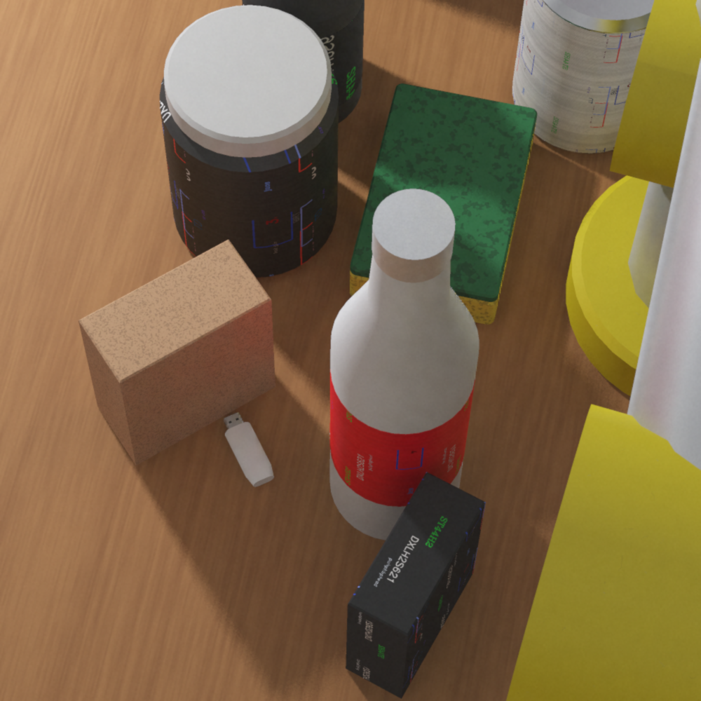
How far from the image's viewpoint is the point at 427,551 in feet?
2.791

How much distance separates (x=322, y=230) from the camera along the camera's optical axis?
3.257ft

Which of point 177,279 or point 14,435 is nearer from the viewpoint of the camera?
point 177,279

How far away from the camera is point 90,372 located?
0.939m

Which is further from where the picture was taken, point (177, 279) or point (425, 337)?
point (177, 279)

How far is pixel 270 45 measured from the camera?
920 millimetres

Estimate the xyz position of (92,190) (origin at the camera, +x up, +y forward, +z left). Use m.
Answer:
(0.080, 1.026, 0.128)

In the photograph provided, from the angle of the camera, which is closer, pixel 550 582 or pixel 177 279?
pixel 550 582

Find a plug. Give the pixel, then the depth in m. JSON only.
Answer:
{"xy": [248, 450], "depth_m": 0.954}

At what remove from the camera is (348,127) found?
1045 mm

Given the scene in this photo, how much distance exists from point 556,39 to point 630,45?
35mm

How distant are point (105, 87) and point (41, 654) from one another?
30.3 cm

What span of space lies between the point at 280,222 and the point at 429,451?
0.506 feet

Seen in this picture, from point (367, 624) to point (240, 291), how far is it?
158 mm

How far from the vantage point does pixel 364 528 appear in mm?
938

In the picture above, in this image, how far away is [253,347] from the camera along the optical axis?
3.045 feet

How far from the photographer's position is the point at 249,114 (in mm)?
903

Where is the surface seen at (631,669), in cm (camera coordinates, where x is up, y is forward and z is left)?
(-9.1, 58.7, -8.0)
